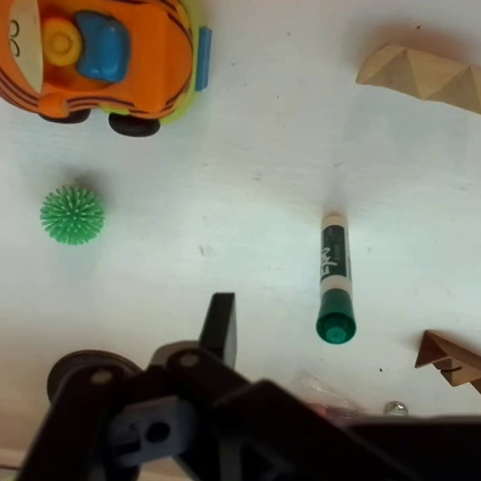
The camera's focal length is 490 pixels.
Suppose you trimmed away the right half of the picture. Would most of the orange toy car at (114,60) remain?
[A] yes [B] no
Answer: A
Sharing only one half of the picture, right or left, which half would mostly show the orange toy car at (114,60)?
[A] left [B] right
Answer: A
